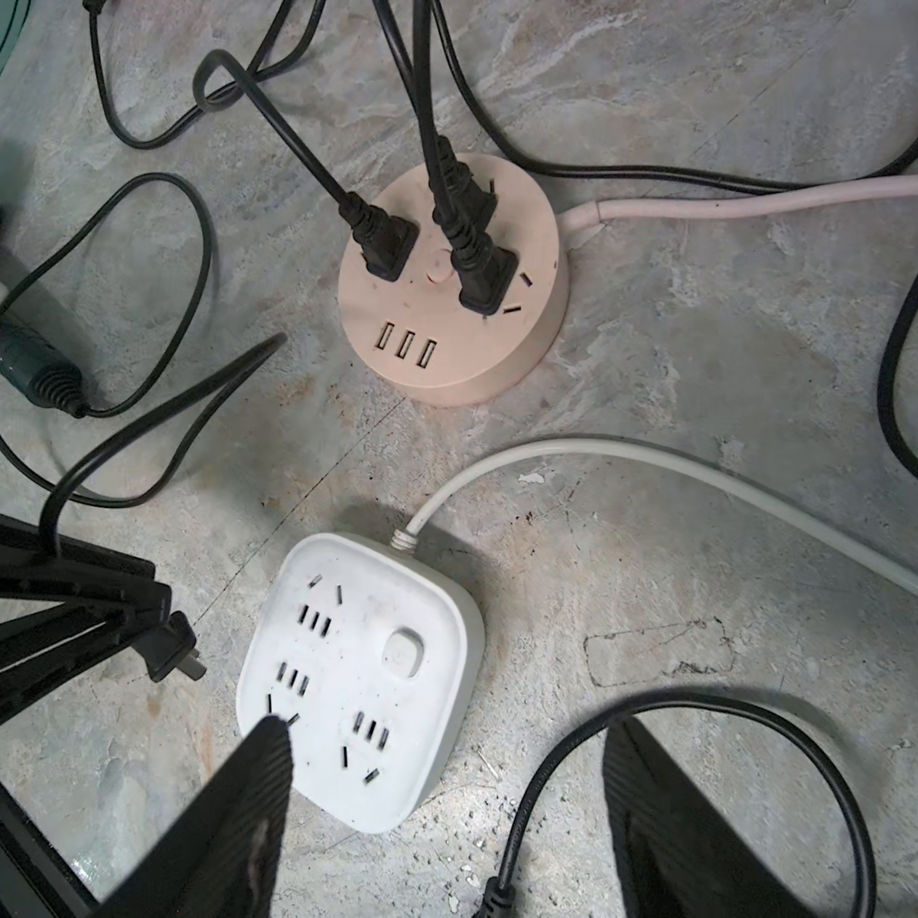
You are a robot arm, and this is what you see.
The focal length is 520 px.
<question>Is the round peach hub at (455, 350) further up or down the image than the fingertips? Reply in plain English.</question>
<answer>The round peach hub at (455, 350) is further up in the image.</answer>
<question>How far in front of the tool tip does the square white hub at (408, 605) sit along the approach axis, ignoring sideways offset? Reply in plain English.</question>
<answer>I'd say 0.104 meters.</answer>
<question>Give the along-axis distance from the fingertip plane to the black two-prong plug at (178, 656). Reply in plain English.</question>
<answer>0.085 meters forward.</answer>
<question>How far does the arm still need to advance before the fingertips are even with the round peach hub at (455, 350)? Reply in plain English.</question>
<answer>It's 0.162 meters.</answer>
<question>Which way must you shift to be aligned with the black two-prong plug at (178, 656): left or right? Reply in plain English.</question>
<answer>I'm going with left.</answer>
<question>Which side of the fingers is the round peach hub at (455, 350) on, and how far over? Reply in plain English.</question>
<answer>About 0.006 meters right.</answer>
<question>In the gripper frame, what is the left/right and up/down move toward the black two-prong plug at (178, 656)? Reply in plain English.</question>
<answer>Move 0.103 meters left and 0.069 meters down.</answer>
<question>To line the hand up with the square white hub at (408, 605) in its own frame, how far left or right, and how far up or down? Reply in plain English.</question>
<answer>Move 0.014 meters left and 0.061 meters down.</answer>
